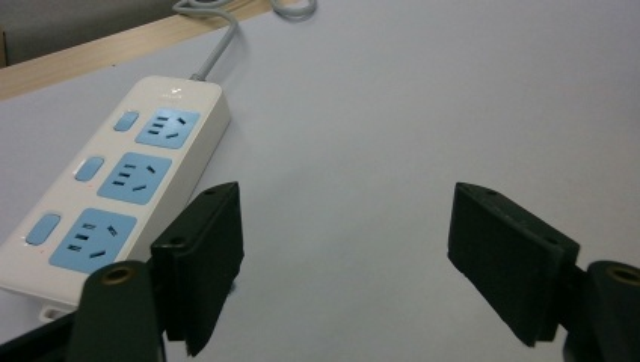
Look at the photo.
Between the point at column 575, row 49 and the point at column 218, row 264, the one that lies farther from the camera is the point at column 575, row 49.
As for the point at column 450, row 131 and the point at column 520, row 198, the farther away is the point at column 450, row 131.
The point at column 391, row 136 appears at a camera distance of 249mm.
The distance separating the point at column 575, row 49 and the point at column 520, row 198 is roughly 204mm.
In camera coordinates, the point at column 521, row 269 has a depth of 73mm.
